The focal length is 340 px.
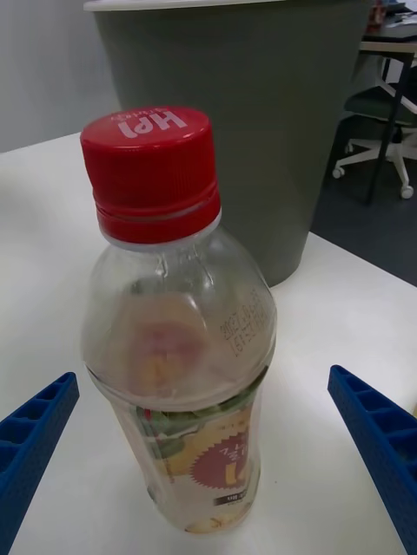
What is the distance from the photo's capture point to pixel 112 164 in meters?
0.070

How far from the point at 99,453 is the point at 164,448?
5.49 inches

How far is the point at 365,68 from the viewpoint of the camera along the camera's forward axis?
7.549 ft

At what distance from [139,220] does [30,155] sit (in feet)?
2.355

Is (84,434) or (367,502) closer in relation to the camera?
(367,502)

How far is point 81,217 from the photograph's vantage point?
473 millimetres

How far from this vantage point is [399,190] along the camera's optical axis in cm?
197.7

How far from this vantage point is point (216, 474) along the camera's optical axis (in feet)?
0.458

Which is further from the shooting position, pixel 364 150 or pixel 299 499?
pixel 364 150

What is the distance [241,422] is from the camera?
11.6cm

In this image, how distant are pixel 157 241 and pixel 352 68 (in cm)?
22.9

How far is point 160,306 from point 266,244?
223mm

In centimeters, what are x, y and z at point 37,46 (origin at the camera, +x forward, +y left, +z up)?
(130.6, 64.7, 90.7)

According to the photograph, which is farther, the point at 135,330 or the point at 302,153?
the point at 302,153

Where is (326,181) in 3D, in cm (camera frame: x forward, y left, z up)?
(211.5, -75.3, 61.3)

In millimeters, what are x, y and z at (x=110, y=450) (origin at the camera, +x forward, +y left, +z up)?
(230, 64, -116)

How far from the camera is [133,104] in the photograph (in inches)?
9.66

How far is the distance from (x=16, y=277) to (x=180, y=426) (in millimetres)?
346

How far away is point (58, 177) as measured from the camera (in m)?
0.581

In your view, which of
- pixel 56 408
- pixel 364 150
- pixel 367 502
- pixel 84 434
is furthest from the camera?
pixel 364 150

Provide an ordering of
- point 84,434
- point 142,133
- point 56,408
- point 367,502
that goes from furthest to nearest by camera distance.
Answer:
point 84,434 > point 367,502 > point 56,408 > point 142,133

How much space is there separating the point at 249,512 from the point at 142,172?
0.679 feet

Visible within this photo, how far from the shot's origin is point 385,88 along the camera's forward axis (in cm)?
175.8
